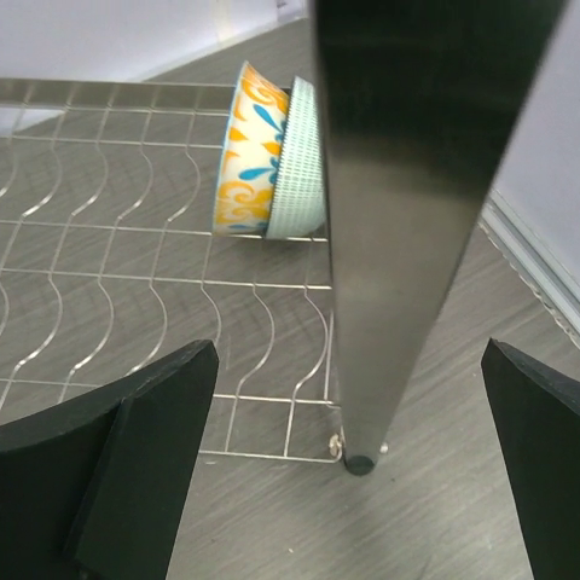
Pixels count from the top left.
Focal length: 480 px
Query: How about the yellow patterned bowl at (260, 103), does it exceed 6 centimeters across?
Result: No.
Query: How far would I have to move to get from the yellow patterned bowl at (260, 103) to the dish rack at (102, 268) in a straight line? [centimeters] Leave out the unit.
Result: 21.4
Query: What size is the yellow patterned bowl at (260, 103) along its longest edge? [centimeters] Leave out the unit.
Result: 10.0
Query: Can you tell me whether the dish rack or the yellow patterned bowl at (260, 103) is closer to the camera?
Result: yellow patterned bowl
